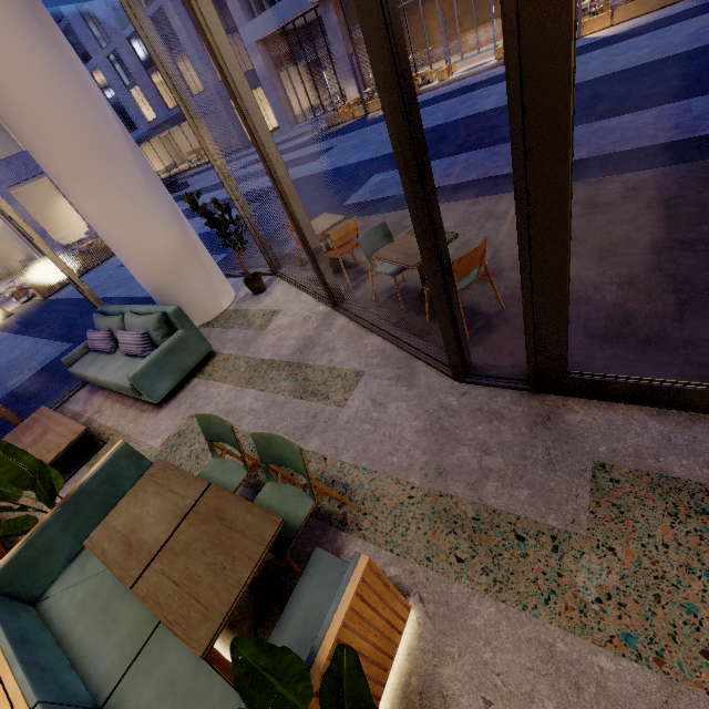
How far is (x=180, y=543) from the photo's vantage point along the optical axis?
6.56ft

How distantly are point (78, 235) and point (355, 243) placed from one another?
98.2ft

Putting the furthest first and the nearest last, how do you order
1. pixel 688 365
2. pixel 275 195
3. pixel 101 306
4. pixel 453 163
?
pixel 275 195, pixel 453 163, pixel 101 306, pixel 688 365

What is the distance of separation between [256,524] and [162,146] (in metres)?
56.2

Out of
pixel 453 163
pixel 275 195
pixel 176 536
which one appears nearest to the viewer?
pixel 176 536

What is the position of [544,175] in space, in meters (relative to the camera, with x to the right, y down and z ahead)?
(0.95, -0.89, 1.77)

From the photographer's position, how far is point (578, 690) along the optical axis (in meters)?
1.60

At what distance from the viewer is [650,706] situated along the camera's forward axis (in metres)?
1.50

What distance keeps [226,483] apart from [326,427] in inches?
39.8

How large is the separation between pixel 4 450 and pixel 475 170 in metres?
8.95

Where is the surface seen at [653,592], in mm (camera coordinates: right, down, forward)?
(1471, 1170, 1746)

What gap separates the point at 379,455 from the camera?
113 inches

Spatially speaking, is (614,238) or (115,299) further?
(115,299)

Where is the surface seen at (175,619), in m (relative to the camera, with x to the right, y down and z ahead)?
(-0.85, 1.26, 1.69)

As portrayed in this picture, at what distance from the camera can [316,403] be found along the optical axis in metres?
3.60

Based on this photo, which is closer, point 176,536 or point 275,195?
point 176,536

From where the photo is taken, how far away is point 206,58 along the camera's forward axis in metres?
29.2

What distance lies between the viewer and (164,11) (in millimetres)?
27312

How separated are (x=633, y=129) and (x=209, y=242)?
1126 centimetres

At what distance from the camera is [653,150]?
228 inches

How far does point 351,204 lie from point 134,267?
5764mm

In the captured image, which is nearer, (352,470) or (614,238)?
(352,470)

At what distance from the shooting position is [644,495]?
205cm
